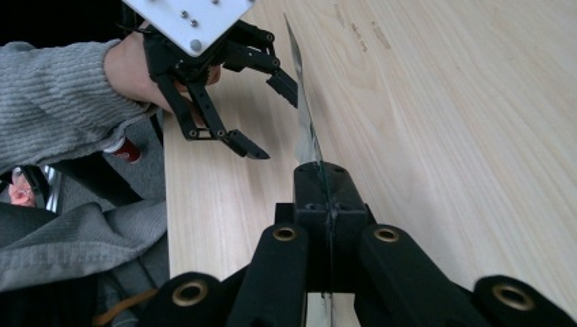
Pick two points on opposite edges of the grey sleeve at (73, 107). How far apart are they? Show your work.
Real size ≈ 12.4 cm
Opposite edges: (72, 45), (75, 157)
Apparent size = √((75 - 72)² + (157 - 45)²) = 112 px
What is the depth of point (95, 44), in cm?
28.7
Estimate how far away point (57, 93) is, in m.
0.286
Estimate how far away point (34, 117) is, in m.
0.306
